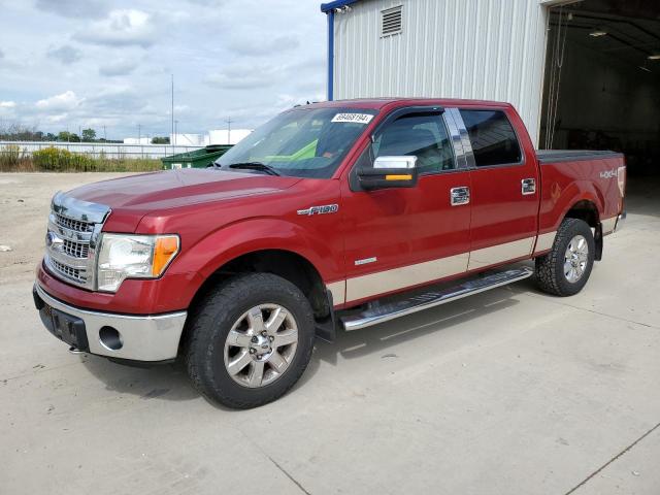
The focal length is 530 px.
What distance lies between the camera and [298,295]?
3340 mm

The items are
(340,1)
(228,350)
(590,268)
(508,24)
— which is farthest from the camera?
(340,1)

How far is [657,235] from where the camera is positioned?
8.98 meters

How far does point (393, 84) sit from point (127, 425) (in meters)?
10.6

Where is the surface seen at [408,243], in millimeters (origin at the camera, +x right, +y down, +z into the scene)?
(578, -26, 3912)

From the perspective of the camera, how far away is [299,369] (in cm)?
343

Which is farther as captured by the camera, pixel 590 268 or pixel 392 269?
pixel 590 268

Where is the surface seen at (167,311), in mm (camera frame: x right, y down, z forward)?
(-877, 348, 2885)

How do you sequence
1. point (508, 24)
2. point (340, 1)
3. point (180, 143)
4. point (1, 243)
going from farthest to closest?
point (180, 143), point (340, 1), point (508, 24), point (1, 243)

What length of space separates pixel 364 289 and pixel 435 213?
0.83 m

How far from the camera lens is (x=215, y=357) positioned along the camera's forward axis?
9.93ft

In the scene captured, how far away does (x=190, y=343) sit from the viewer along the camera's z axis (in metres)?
3.03

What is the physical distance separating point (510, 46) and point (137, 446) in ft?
30.0

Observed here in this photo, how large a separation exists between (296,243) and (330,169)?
616 mm

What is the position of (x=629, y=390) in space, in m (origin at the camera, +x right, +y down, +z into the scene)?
(2.00, 0.95, 3.57)

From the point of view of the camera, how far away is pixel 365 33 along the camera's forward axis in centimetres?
1283

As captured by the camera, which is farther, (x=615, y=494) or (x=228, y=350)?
(x=228, y=350)

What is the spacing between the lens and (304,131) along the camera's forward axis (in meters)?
4.13

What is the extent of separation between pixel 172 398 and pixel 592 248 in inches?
179

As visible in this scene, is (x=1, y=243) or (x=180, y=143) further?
(x=180, y=143)

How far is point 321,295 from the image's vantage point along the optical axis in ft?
11.9

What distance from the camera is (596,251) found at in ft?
19.5

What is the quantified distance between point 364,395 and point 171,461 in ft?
4.17
